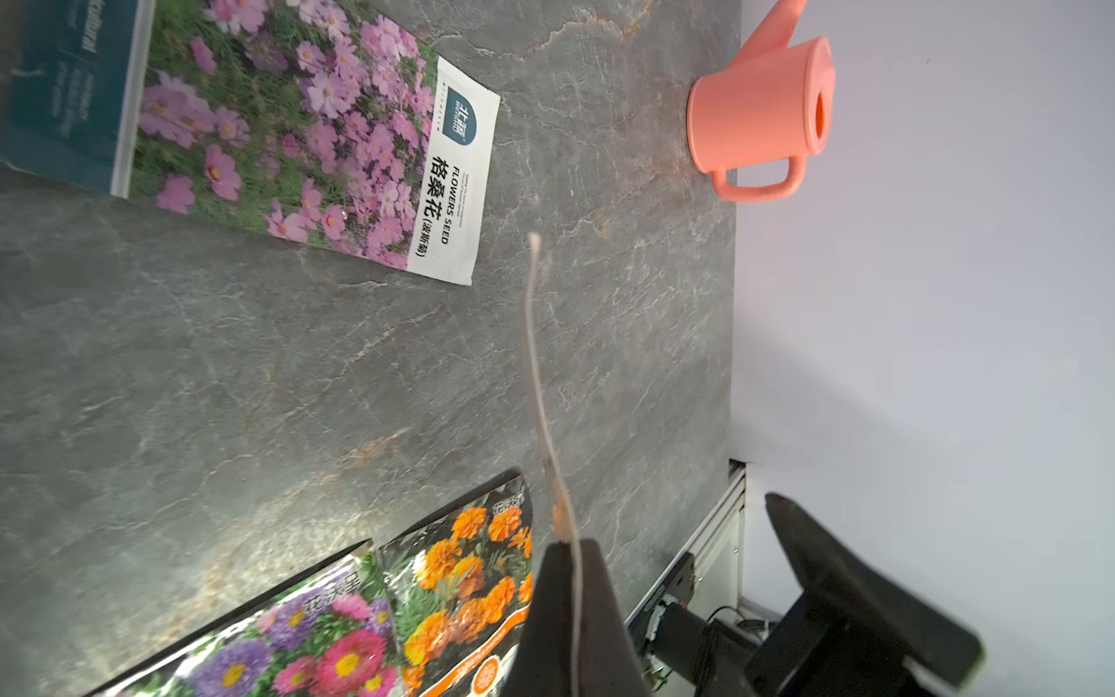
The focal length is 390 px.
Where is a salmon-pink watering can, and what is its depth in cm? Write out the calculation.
Position in the image: (761, 107)
Endpoints: (729, 63), (819, 153)
Size in pixels = √((819 − 729)² + (153 − 63)²) = 127 px
Real size ≈ 12.5 cm
Distance = focal length × real size ÷ size in pixels = 390 × 12.5 ÷ 127 = 38.4 cm
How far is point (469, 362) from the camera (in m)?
0.26
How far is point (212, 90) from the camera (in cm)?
15.2
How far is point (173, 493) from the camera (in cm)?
15.9
